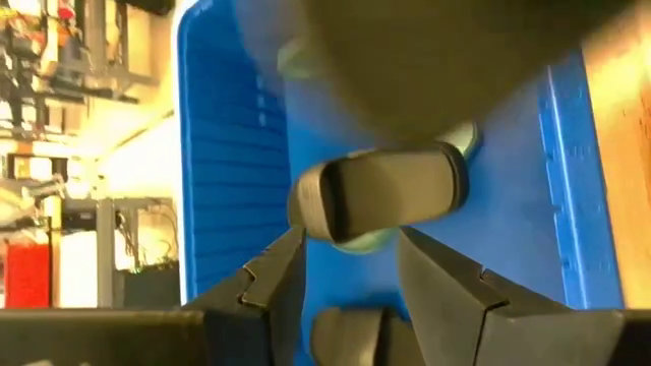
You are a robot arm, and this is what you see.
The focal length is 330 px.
the black slide at [382, 188] lateral side ... Right.
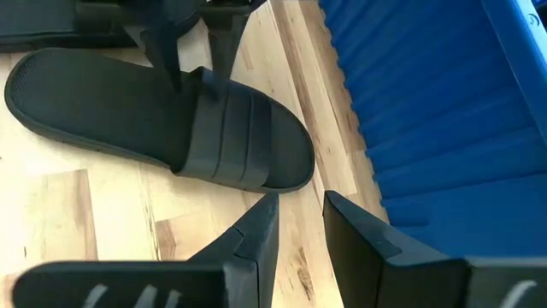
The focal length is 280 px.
the slide at [171, 128] lateral side ... Left.
